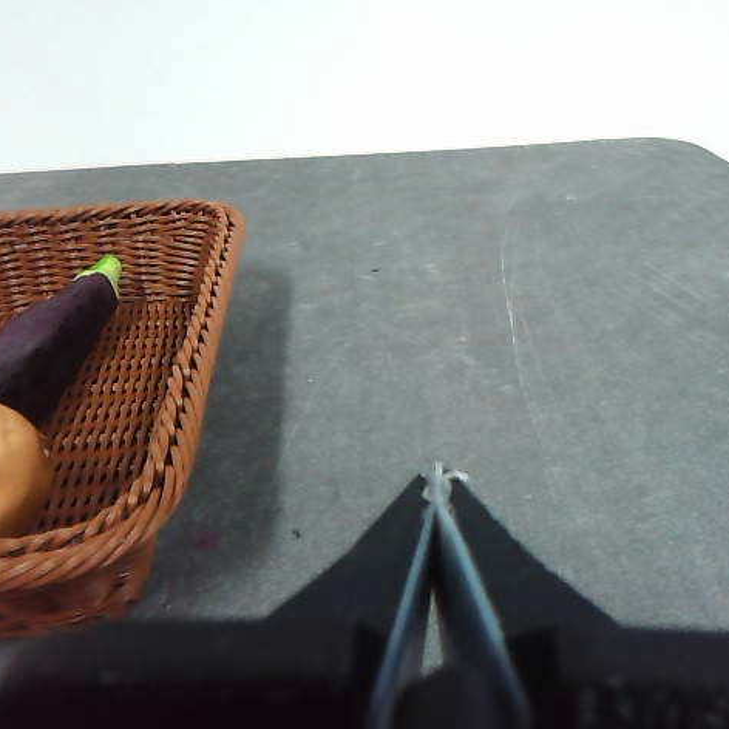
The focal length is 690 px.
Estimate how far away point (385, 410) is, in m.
0.363
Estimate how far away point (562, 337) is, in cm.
42.6
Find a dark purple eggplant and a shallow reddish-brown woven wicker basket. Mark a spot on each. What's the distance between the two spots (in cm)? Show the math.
Dark purple eggplant: at (31, 359), depth ~ 31.4 cm
Shallow reddish-brown woven wicker basket: at (124, 431), depth ~ 33.3 cm
Difference in the image plane ~ 4.8 cm
Depth difference = 33.3 - 31.4 = 1.9 cm
Straight-line distance = sqrt(difference in the image plane**2 + depth difference**2) = sqrt(4.8**2 + 1.9**2) = 5.2 cm
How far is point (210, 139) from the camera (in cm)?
70.4
